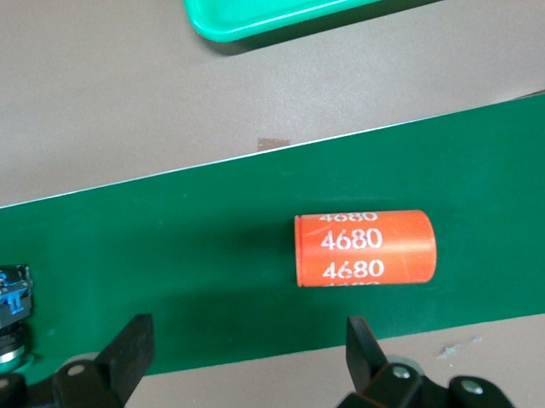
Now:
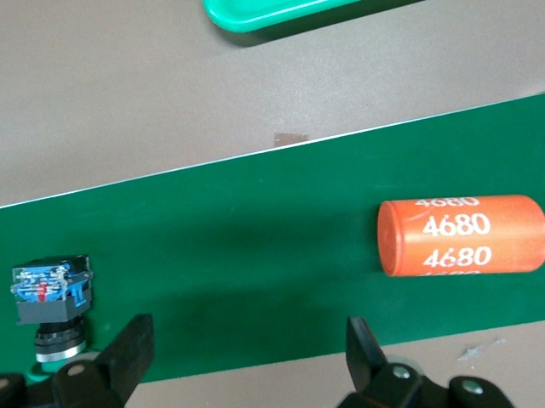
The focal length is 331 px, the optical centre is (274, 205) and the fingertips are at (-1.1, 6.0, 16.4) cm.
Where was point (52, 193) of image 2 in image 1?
[44, 195]
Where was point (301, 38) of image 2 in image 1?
[283, 47]
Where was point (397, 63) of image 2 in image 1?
[374, 71]
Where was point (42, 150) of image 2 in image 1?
[34, 154]
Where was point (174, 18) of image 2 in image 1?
[160, 28]
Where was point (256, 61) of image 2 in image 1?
[240, 69]
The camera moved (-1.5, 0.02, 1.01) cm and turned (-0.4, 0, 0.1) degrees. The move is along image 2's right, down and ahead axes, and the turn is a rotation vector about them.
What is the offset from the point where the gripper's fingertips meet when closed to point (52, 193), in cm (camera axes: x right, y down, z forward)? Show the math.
Match in image 1: (44, 195)
Lens distortion: small
With the camera's turn undone = (44, 195) rotated by (0.4, 0, -0.1) degrees = (44, 193)
Shift in x = 44 - 52 = -8 px, too small to triangulate
Depth: about 30.1 cm
Right of the camera: about -20.5 cm
Down from the camera: about -1.1 cm
From the fingertips = (right, down, depth) - fingertips = (-20.5, -1.1, 30.1) - (-1.1, 6.0, 16.4) = (-19.4, -7.1, 13.7) cm
Is that point where the fingertips would close? no
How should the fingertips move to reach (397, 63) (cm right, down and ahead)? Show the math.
Match in image 1: (374, 71)
Lens distortion: small
With the camera's turn undone = (374, 71) rotated by (0.4, 0, -0.1) degrees = (374, 68)
Shift in x = 374 - 397 = -23 px
Pixels from centre = 374 - 274 = 100 px
Depth = (focal length * move right - pixels from centre * move ahead) / shift = (331 * (-1.5) - 100 * 1.01) / (-23) = (-496.5 - 101) / (-23) = -597.5 / (-23) = 26.0 cm
Right of the camera: about 9.7 cm
Down from the camera: about -11.3 cm
From the fingertips = (right, down, depth) - fingertips = (9.7, -11.3, 26.0) - (-1.1, 6.0, 16.4) = (10.8, -17.3, 9.6) cm
Is that point where the fingertips would close? no
